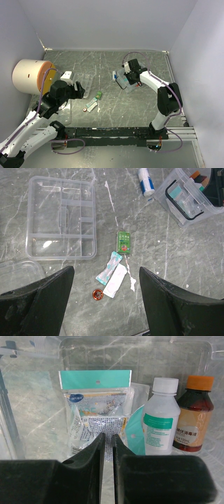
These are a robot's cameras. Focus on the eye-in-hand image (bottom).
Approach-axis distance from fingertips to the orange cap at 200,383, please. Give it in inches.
about 2.2in
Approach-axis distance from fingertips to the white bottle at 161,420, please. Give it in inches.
about 0.8in
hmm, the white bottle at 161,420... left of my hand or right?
right
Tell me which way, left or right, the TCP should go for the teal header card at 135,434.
right
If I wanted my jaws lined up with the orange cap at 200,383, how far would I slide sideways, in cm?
10.6cm to the right
